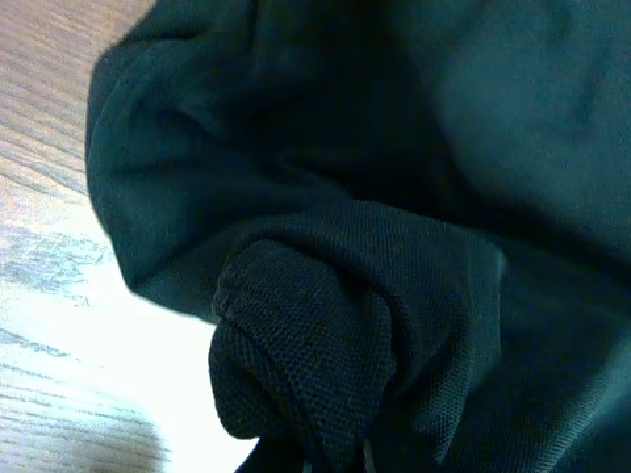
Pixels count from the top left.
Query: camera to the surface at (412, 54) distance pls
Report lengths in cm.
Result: 23.4 cm
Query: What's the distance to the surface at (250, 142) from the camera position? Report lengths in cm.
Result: 22.1 cm
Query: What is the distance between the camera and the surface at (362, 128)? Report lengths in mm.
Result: 234 mm
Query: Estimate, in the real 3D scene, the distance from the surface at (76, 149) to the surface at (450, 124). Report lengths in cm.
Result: 19.8 cm
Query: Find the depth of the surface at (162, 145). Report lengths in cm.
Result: 19.8 cm
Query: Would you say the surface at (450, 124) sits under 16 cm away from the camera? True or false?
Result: false
